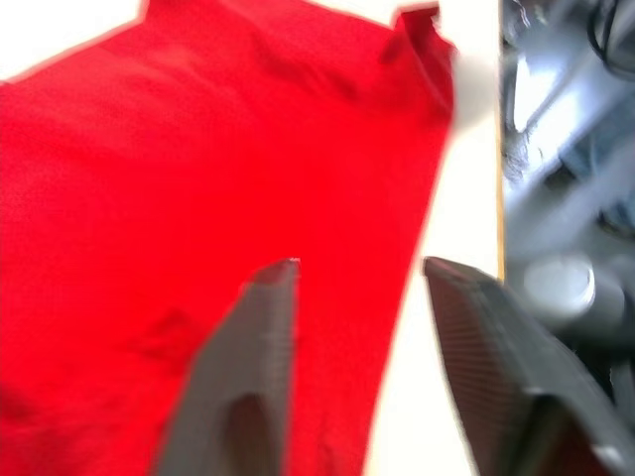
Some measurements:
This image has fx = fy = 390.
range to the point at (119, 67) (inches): 10.0
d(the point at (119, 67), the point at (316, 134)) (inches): 5.5
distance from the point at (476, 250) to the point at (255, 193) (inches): 4.9
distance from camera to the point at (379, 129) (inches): 10.1
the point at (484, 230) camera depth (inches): 8.8
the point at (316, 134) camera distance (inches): 9.6
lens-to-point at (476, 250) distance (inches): 8.4
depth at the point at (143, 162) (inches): 8.4
